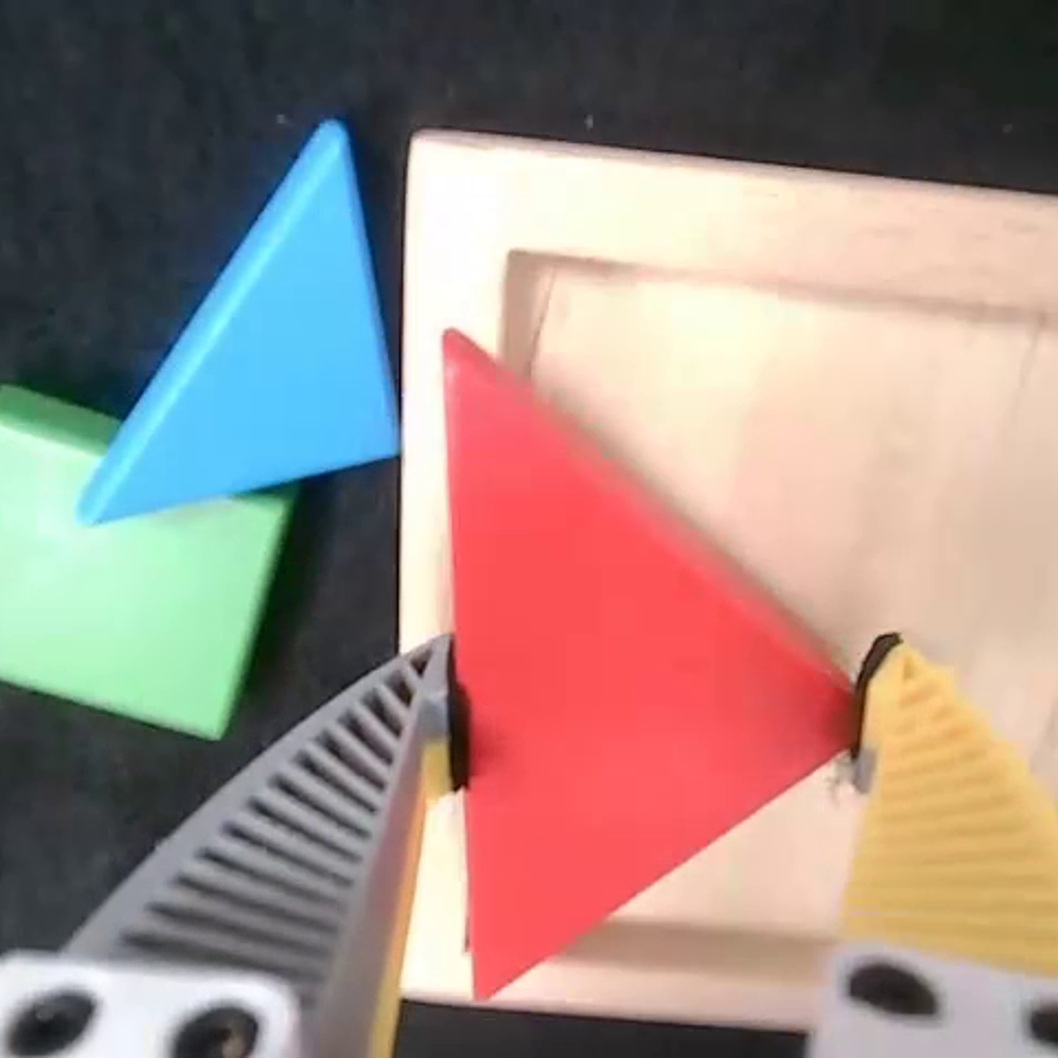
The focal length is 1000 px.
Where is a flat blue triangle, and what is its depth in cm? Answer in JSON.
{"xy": [270, 353], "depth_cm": 10.4}
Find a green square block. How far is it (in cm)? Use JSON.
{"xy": [104, 563], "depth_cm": 11.0}
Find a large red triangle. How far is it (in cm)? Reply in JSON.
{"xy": [589, 662], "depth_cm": 10.9}
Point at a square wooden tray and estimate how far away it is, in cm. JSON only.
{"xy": [854, 221], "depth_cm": 9.9}
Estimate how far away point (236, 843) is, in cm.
9.1
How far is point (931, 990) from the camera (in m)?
0.07
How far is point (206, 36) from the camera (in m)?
0.10
